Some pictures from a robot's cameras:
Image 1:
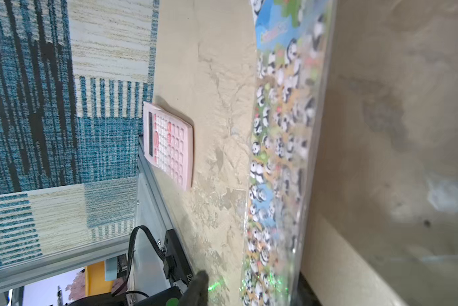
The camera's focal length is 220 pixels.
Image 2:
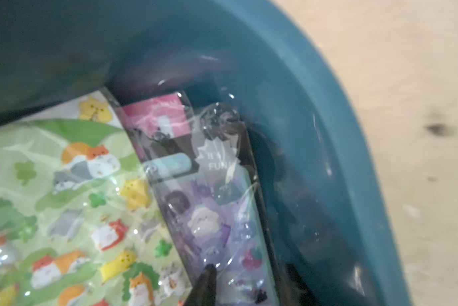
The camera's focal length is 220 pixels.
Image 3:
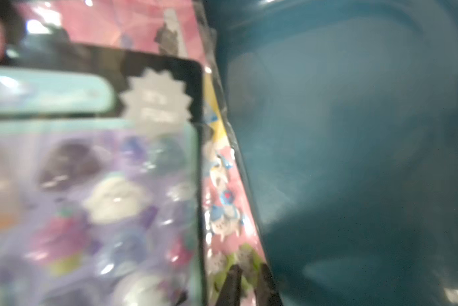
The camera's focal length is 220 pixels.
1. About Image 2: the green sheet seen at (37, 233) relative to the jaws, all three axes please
To land the fingertips on the green sheet seen at (37, 233), translate the gripper 0.083 metres left, 0.023 metres up and 0.002 metres forward.
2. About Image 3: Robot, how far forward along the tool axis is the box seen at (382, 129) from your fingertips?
Ignoring sideways offset, the box seen at (382, 129) is ahead of the fingertips along the approach axis by 0.011 metres.
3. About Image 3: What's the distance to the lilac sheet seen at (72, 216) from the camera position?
The distance between the lens and the lilac sheet seen at (72, 216) is 0.070 metres.
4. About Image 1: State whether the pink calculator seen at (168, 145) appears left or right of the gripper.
To line up with the pink calculator seen at (168, 145), the gripper must shift left.
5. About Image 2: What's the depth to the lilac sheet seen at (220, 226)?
The distance from the camera to the lilac sheet seen at (220, 226) comes out to 0.095 metres.
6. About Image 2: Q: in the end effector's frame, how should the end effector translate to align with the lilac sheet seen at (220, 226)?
The in-plane displacement between the gripper axis and the lilac sheet seen at (220, 226) amounts to 0.013 metres left and 0.020 metres up.
